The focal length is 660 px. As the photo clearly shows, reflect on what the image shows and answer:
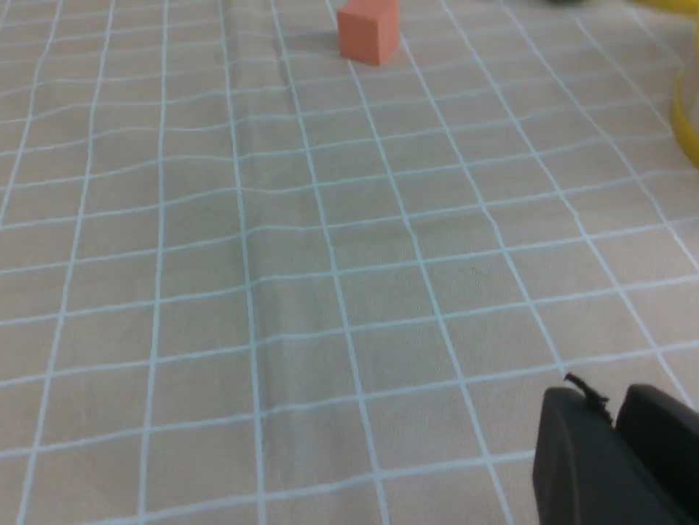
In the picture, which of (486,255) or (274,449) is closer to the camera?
(274,449)

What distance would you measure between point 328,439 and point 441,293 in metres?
0.103

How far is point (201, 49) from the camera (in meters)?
0.540

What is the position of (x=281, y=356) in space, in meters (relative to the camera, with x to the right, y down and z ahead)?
(-0.033, 0.046, 0.322)

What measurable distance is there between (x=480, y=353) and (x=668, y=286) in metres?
0.110

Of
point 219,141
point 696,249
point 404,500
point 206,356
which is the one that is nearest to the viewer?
point 404,500

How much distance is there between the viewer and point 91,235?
1.279ft

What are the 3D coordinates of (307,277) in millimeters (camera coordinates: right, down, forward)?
(-23, 8, 359)

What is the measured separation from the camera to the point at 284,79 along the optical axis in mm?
501

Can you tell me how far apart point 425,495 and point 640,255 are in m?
0.186

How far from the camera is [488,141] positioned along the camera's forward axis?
17.21 inches

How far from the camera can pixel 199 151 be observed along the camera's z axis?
0.442 m

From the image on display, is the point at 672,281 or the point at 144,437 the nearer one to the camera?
the point at 144,437

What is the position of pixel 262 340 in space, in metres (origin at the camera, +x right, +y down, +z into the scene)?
(-0.044, 0.039, 0.329)

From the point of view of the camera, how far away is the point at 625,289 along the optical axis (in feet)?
1.134

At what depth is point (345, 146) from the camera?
1.444ft

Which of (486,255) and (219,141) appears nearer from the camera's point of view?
(486,255)

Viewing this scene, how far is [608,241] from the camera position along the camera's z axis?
370 mm

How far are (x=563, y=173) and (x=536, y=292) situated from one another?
0.101m

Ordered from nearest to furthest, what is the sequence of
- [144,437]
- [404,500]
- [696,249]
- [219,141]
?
[404,500]
[144,437]
[696,249]
[219,141]

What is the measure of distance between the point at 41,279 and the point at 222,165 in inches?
5.16

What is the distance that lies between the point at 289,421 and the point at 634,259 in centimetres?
20.6

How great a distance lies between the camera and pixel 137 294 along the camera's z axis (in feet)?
1.166
